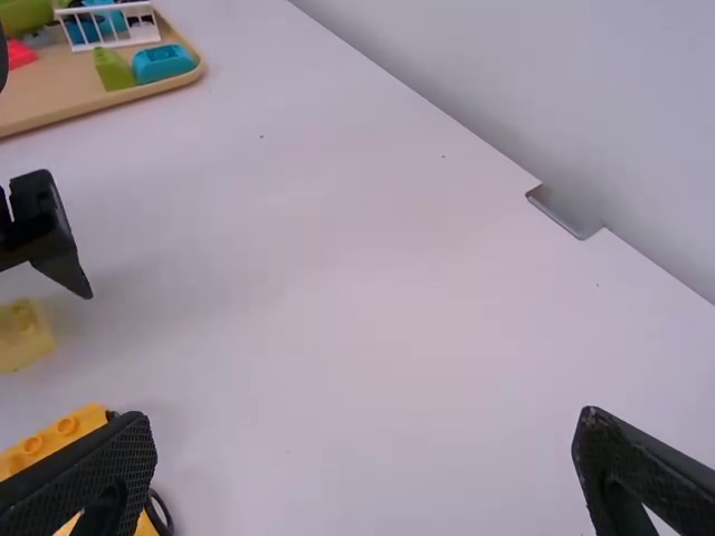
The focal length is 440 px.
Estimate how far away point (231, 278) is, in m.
0.318
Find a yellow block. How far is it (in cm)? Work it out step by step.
Location: (22, 336)
Edges: (28, 298), (28, 365)
Apparent size = 365 - 298 = 67 px
Physical size ≈ 4.2 cm
Depth = focal length × physical size / apparent size = 440 × 4.2 / 67 = 27.6 cm
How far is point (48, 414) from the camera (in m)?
0.252
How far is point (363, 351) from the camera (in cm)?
28.7
